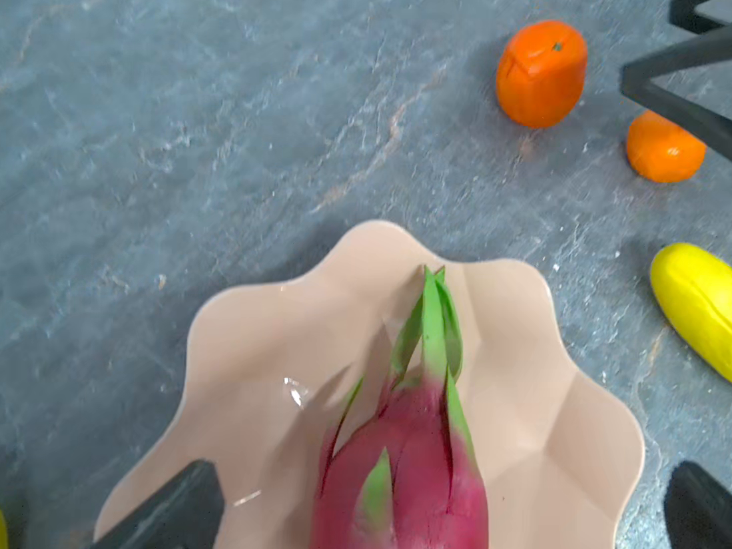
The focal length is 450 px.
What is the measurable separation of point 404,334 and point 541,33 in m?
0.244

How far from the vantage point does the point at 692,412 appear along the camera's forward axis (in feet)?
0.929

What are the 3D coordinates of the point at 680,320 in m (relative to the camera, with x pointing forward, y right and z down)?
(0.280, 0.218, 0.031)

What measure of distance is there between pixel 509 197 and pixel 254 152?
20.6cm

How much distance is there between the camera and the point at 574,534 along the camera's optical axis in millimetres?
231

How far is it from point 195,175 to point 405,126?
16.7 cm

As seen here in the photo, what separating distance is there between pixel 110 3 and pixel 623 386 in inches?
20.29

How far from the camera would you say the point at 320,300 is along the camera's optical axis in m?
0.278

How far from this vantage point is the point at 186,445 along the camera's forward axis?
247 mm

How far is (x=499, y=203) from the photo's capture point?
34.3 centimetres

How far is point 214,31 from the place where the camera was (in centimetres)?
40.8

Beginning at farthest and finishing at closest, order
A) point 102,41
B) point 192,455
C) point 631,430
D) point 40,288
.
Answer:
point 102,41, point 40,288, point 192,455, point 631,430

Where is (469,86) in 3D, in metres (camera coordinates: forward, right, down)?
(0.383, 0.096, -0.160)

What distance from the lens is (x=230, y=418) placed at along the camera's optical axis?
0.865 feet

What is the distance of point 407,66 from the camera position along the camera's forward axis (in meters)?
0.391

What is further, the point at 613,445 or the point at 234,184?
the point at 234,184

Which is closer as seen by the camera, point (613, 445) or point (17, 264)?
point (613, 445)
